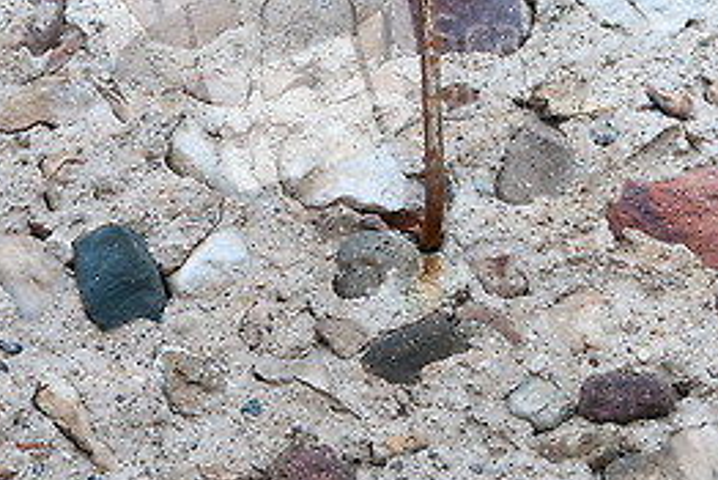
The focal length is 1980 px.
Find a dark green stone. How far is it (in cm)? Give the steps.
Location: (116, 278)
Opposite edges: (94, 231), (138, 319)
Apparent span = √((138 - 94)² + (319 - 231)²) = 98 px
True span ≈ 10.8 cm
Depth = focal length · true span / apparent span = 1980 · 10.8 / 98 = 218.2 cm
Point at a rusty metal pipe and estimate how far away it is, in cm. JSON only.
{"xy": [428, 31], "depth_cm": 222.5}
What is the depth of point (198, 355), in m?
2.17
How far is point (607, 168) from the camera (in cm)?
228.5
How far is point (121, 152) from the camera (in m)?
2.27
